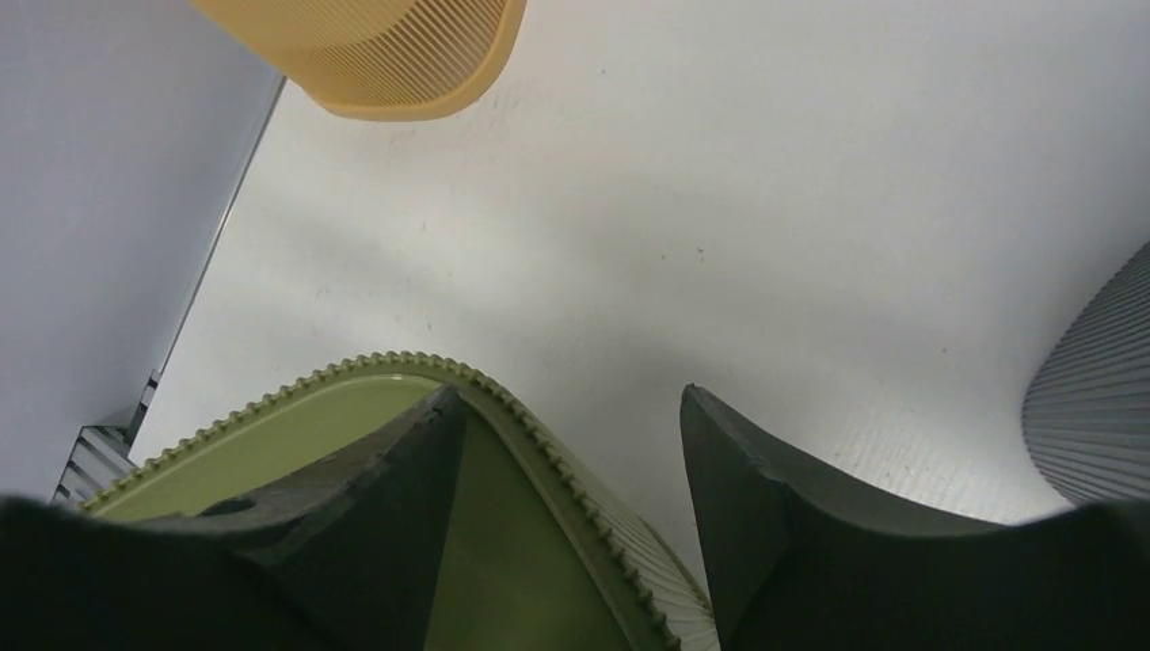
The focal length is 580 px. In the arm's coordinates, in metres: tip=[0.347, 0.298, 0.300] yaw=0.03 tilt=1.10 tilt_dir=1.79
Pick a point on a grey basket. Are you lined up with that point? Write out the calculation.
Grey basket: at (1088, 393)
Going straight down, the gripper lands at: (713, 421)
Offset right in the picture ≈ 0.186 m
Offset up in the picture ≈ 0.007 m
Picture right, in the arm's axes = (cos(yaw), sin(yaw)) = (cos(0.03), sin(0.03)) = (1.000, 0.030)
Picture up, in the arm's axes = (-sin(yaw), cos(yaw)) = (-0.030, 1.000)
Move = offset right × picture right + offset up × picture up = 0.186 × (1.000, 0.030) + 0.007 × (-0.030, 1.000) = (0.186, 0.013) m
New position = tip + move = (0.347, 0.298) + (0.186, 0.013) = (0.533, 0.311) m
Distance to move = √(0.186² + 0.013²) = 0.186 m
Lined up (within 0.02 m)? 0.186 ≥ 0.02, so no
